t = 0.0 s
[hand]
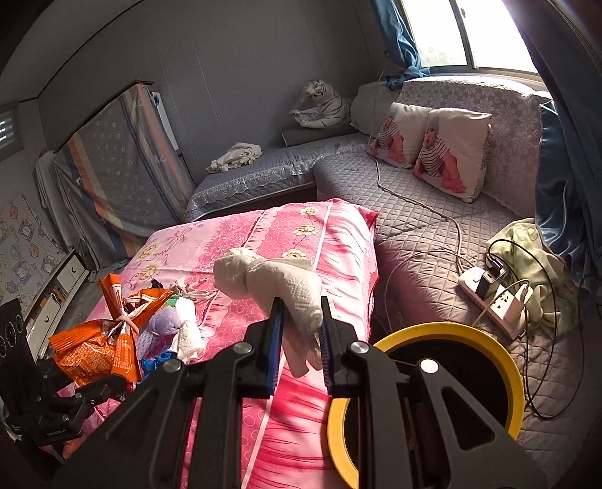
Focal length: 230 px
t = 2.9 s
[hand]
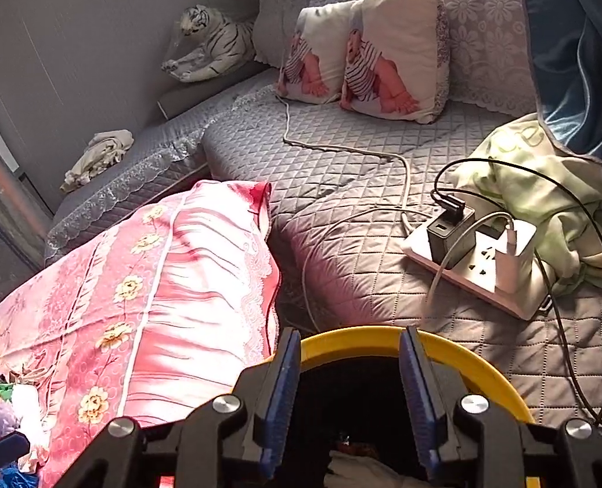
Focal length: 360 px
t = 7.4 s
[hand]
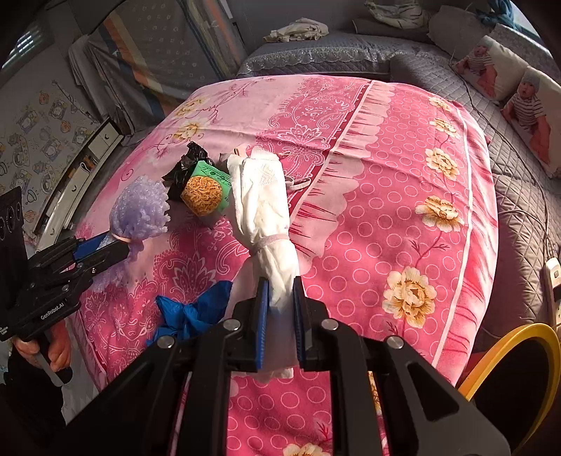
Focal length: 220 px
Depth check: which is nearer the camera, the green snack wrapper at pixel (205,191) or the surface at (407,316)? surface at (407,316)
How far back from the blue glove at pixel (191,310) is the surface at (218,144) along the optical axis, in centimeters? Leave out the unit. 16.2
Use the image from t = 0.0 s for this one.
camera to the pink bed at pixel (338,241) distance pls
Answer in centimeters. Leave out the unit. 48.5
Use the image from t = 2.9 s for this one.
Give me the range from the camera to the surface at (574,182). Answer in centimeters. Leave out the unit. 34.5
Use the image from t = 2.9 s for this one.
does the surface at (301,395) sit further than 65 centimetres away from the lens no
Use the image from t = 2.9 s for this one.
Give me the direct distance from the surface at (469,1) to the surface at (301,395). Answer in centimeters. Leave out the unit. 91.3
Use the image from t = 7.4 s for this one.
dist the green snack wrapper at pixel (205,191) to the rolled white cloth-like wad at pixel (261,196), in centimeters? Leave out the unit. 9.2
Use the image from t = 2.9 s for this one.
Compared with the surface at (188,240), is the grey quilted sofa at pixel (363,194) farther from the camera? yes
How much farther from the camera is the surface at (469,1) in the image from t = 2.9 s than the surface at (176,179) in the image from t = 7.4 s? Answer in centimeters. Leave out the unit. 39.6
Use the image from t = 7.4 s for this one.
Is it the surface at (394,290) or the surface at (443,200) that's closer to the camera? surface at (394,290)
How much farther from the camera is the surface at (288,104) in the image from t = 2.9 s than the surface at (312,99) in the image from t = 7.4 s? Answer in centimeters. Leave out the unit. 92.3
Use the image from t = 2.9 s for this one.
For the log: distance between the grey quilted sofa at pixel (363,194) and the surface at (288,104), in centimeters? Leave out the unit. 77.6
